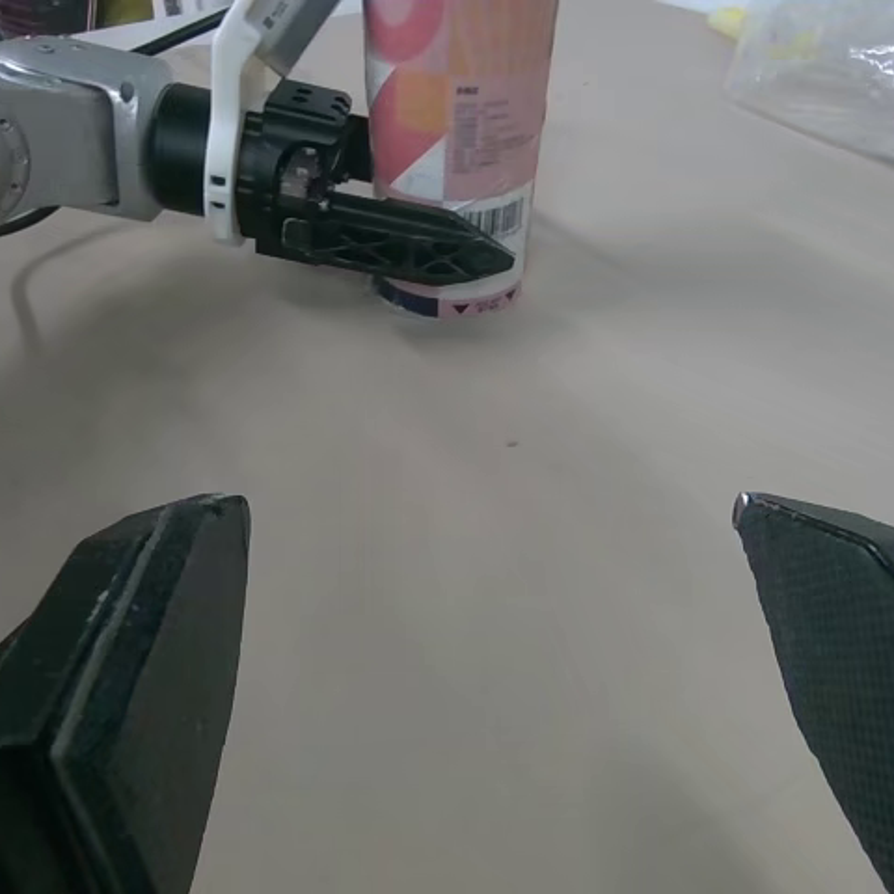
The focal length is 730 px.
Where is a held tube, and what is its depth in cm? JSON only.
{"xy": [457, 131], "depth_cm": 25.0}
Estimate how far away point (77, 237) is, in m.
0.328
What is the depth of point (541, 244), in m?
0.310
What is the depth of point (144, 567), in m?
0.070
